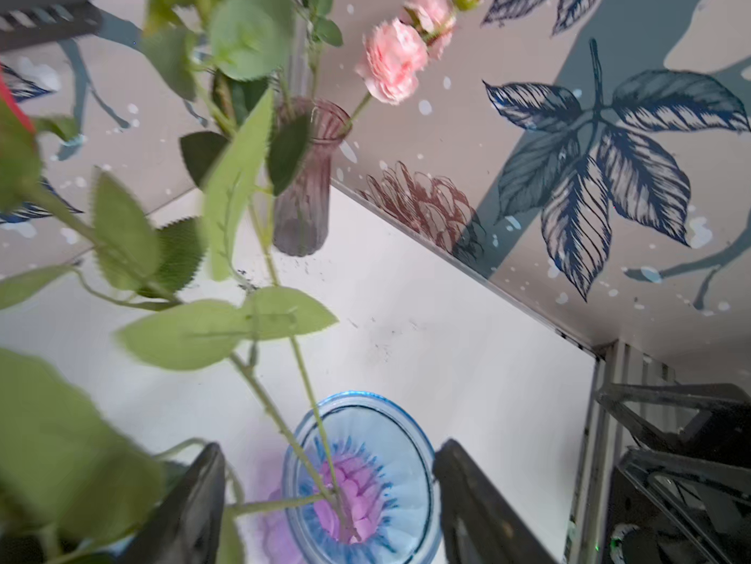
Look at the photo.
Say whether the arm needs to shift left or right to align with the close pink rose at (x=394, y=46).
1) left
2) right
2)
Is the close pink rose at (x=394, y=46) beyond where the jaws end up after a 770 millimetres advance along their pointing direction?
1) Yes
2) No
2)
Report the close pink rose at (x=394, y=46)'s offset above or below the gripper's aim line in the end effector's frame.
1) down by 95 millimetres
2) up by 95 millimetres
2)
